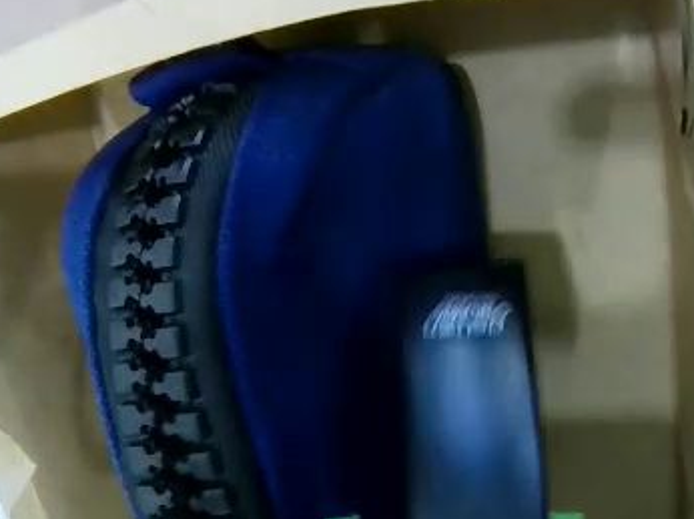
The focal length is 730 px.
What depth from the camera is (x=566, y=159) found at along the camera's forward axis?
194mm

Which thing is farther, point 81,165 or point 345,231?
point 81,165

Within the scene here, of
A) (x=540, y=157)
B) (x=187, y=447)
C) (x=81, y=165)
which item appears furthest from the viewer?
(x=81, y=165)

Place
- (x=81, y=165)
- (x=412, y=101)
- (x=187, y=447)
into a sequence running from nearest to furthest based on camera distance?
(x=187, y=447) → (x=412, y=101) → (x=81, y=165)

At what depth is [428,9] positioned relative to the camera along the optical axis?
0.197 metres

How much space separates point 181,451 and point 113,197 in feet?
0.171

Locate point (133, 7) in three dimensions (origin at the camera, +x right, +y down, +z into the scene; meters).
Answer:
(-0.042, -0.050, 0.133)

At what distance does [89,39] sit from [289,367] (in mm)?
78

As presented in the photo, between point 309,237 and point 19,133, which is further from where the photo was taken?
point 19,133

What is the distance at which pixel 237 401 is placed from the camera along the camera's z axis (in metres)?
0.131

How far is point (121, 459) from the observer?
13.5 cm

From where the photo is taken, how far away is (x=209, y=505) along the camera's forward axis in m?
0.130

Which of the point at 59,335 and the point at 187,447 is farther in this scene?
the point at 59,335

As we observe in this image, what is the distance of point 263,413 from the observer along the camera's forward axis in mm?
132

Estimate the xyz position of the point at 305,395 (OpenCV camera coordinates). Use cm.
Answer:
(-0.8, 2.6, 14.0)

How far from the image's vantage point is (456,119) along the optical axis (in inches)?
7.17

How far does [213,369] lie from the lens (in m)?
0.128

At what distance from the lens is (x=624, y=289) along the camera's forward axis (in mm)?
197

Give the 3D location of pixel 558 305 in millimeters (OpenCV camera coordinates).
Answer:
(61, 13, 205)

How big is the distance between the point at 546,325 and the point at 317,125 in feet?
0.338

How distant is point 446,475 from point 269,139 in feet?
0.226

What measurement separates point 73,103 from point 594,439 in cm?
20.0

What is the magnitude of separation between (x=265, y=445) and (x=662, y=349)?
0.126m
